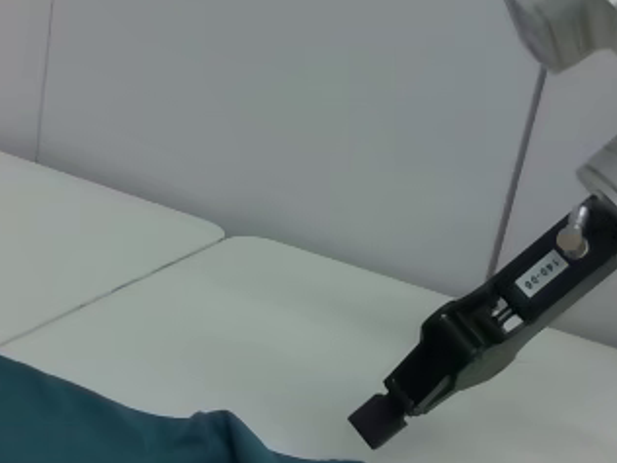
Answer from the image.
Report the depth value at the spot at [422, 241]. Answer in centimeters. The distance from the camera to the spot at [422, 241] is 86.9 cm.
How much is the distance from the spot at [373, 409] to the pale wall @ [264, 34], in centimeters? Straight-line distance, the spot at [373, 409] to the pale wall @ [264, 34]: 39.4 cm.
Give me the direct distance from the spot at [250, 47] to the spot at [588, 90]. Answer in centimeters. As the crow flies, the spot at [250, 47] to the spot at [588, 90] is 23.7 cm.
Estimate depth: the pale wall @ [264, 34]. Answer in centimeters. The distance from the camera to the pale wall @ [264, 34] is 87.0 cm.
